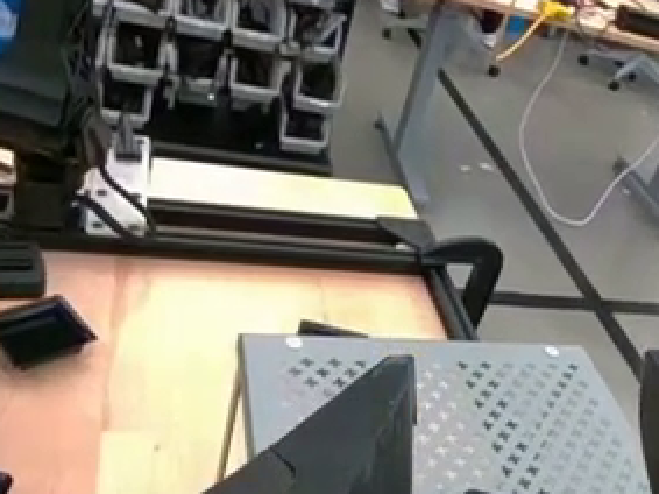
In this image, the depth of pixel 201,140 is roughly 2.48m.
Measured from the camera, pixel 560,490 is 0.39m away.
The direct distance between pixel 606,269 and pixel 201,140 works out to 1.46m.
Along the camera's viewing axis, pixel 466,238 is 0.80m out.
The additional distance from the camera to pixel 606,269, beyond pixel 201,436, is 2.03m.
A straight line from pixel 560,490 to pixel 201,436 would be 0.28m long.
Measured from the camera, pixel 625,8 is 2.46m away.
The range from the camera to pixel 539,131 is 3.52m.
